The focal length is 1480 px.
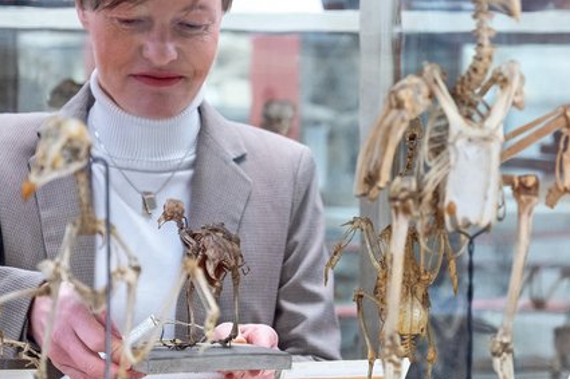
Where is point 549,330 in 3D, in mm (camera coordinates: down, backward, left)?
(180, -1875, -336)

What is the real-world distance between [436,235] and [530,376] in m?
0.44

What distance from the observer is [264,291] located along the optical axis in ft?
7.08

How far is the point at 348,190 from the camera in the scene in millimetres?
2385

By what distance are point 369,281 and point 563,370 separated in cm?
48

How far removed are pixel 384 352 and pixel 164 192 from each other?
71 cm

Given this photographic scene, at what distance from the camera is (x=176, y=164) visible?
2.10 meters

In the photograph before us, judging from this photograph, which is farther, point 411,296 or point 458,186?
point 411,296

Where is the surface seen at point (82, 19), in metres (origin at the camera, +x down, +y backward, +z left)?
(-0.25, -2.16, 0.29)

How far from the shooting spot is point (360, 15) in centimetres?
251

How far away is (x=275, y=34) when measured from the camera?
2.67 m

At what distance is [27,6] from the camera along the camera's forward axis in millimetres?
2232

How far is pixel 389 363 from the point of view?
4.54ft

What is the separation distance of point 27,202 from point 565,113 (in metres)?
0.82

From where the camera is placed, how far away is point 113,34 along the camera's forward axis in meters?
2.03

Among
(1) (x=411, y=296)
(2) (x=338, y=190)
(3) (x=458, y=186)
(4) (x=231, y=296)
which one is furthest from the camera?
(2) (x=338, y=190)

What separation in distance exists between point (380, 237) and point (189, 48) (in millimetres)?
588

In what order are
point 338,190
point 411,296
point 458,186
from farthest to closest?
point 338,190 → point 411,296 → point 458,186

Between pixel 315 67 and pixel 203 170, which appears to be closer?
pixel 203 170

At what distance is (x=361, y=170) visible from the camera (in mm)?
1383

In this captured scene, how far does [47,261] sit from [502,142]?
0.42m

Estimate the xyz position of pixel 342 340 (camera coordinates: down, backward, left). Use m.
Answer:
(0.25, -2.43, -0.09)

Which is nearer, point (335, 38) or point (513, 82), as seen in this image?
point (513, 82)
